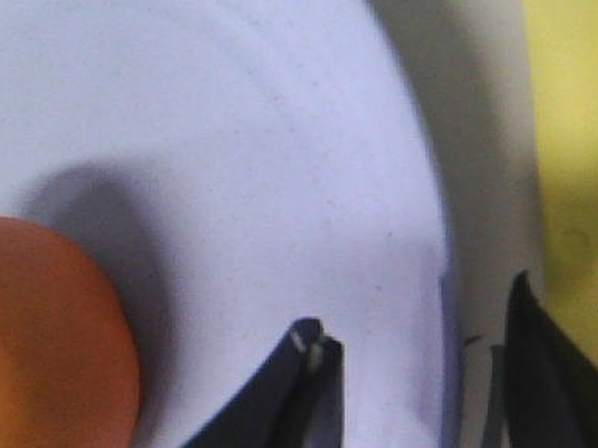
1. How far would my fingertips travel in a straight line to get to the orange located at x=24, y=350? (in cm) Roughly is fine. Use a full sentence.
From the end effector fingertips to the orange located at x=24, y=350 it is 8 centimeters.
2. Left or right of the gripper: the plate located at x=157, y=77? Use a full sentence.
From the hand's current position, the plate located at x=157, y=77 is to the left.
3. Up or down, in the image from the gripper's camera, to point the fingers at the plate located at x=157, y=77? Use a full sentence.
For pointing at the plate located at x=157, y=77, the required shift in the wrist image is up.
